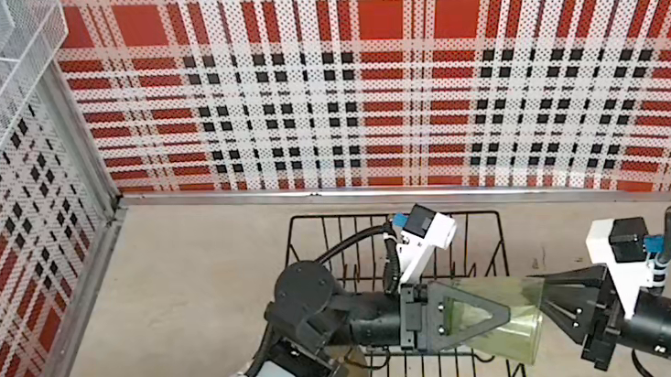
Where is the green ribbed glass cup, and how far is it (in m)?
(526, 297), 0.682 m
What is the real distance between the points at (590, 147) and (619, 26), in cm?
25.0
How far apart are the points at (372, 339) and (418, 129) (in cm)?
61.2
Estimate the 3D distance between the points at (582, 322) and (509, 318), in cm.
8.5
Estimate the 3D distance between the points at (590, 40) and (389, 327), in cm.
64.2
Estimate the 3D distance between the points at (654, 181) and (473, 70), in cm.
42.5
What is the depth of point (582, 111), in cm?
116.3
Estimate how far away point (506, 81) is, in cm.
111.3
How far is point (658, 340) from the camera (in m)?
0.62
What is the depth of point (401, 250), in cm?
68.6
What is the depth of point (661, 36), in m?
1.04
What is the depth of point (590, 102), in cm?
114.6
